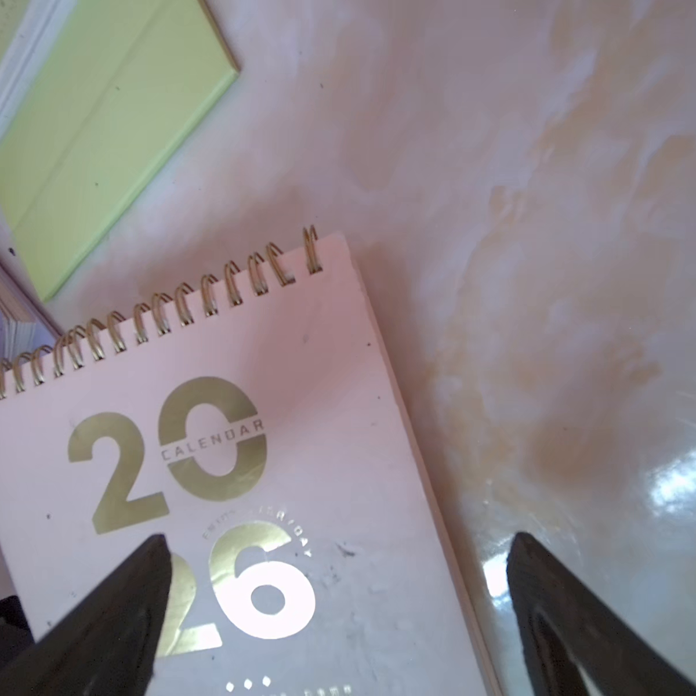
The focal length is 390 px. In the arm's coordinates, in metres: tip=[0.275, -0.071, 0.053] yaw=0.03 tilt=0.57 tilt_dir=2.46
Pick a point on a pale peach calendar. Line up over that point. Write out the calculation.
Pale peach calendar: at (210, 421)
Going straight down, the gripper lands at: (365, 519)
Error right in the picture ≈ -0.047 m
Error up in the picture ≈ 0.023 m
Picture right, in the arm's axes = (cos(yaw), sin(yaw)) = (cos(0.03), sin(0.03)) = (1.000, 0.030)
Picture up, in the arm's axes = (-sin(yaw), cos(yaw)) = (-0.030, 1.000)
Move = error right * picture right + error up * picture up = -0.047 * (1.000, 0.030) + 0.023 * (-0.030, 1.000) = (-0.048, 0.022) m
Goal = tip + move = (0.275, -0.071) + (-0.048, 0.022) = (0.227, -0.049) m
Distance to move = sqrt((-0.048)^2 + 0.022^2) = 0.053 m
Already lined up (within 0.02 m)? 0.053 >= 0.02, so no
